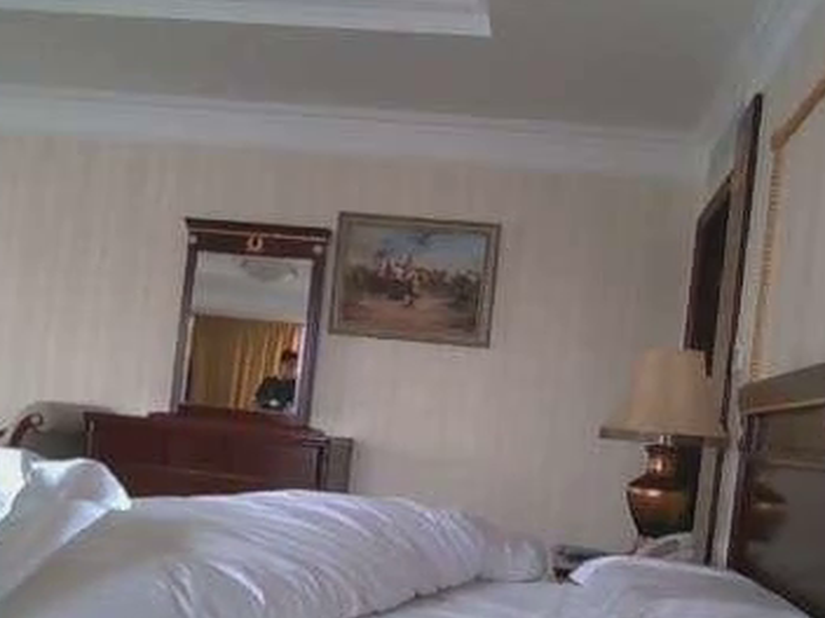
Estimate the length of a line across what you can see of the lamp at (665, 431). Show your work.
Actual span ≈ 50.9 cm
Edges: (640, 358), (691, 504)
Span in the image = √((691 - 640)² + (504 - 358)²) = 155 px
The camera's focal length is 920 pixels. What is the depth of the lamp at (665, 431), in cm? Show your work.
Depth = focal length · actual span / span in the image = 920 · 50.9 / 155 = 302.1 cm
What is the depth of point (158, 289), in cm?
456.4
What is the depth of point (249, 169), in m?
4.51
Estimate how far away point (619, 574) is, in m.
2.13
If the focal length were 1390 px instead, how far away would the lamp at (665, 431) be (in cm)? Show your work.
Depth = focal length · actual span / span in the image = 1390 · 50.9 / 155 = 456.5 cm
